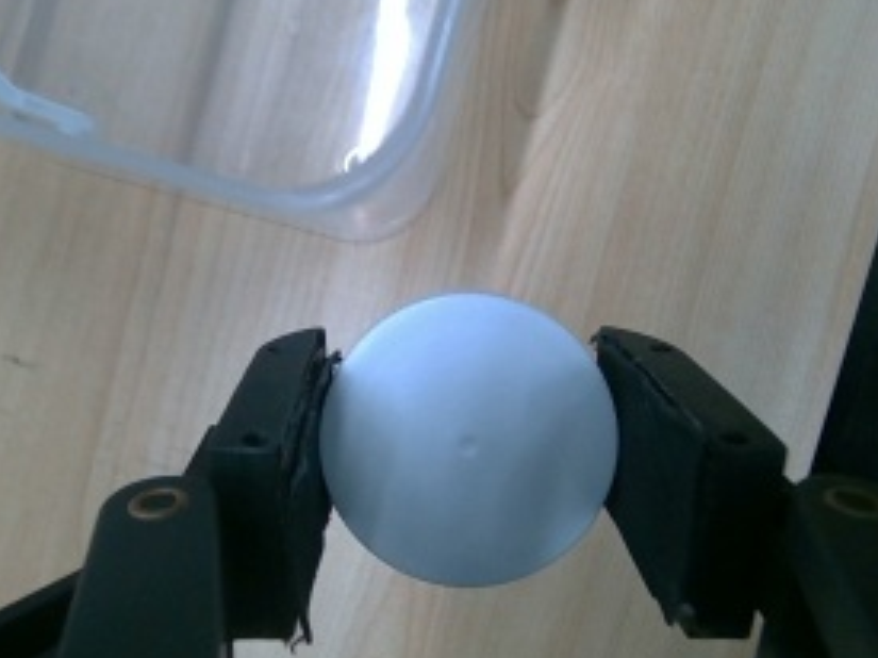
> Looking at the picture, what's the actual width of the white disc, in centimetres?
3.7 centimetres
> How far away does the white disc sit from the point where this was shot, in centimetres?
8.4 centimetres
